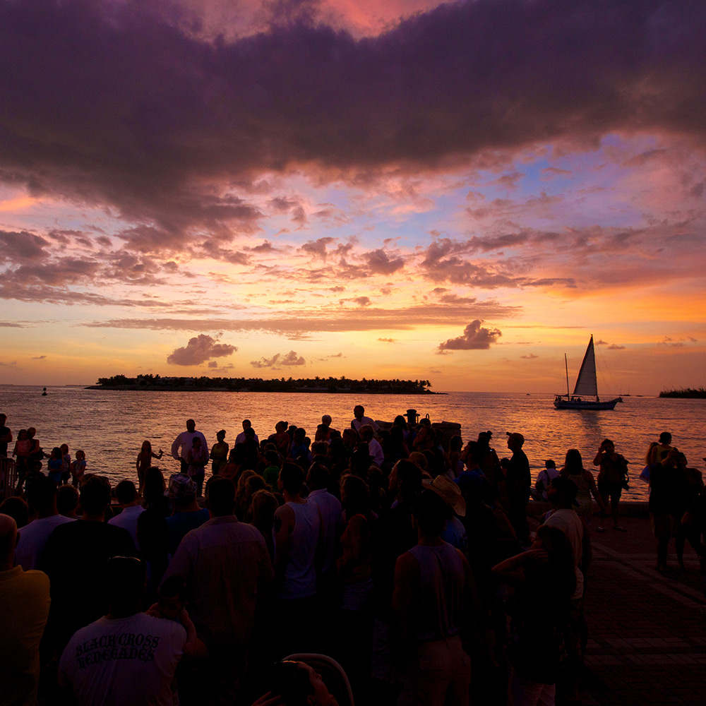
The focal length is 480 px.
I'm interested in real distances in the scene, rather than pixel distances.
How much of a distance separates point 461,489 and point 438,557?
1373 mm

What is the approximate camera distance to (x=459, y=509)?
13.2 feet

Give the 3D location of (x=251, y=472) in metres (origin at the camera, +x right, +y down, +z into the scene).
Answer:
(-1.12, 1.33, 5.29)

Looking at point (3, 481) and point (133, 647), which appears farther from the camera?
point (3, 481)

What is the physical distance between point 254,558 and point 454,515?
5.25ft

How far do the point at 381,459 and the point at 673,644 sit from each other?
491 cm

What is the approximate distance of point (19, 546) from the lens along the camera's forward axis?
135 inches

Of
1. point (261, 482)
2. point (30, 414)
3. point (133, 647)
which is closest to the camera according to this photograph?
point (133, 647)

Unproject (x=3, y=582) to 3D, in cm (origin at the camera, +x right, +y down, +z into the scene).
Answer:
(-188, 123, 255)

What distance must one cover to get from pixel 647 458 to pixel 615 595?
4111 millimetres

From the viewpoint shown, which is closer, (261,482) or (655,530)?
(261,482)

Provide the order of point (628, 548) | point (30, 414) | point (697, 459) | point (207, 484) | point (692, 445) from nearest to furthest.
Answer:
point (207, 484)
point (628, 548)
point (697, 459)
point (692, 445)
point (30, 414)

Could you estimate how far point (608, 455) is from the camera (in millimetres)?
11477

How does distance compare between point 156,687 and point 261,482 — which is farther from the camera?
point 261,482

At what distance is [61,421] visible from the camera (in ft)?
205

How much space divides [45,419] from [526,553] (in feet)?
258

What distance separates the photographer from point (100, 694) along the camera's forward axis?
2.08 metres

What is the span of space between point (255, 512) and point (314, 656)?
209 centimetres

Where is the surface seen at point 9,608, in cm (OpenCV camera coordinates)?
(-181, 135, 251)

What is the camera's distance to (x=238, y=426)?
6122 cm

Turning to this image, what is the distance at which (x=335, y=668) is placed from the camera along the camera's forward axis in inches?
90.1

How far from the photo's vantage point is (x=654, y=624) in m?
5.99

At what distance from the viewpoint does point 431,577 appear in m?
2.80
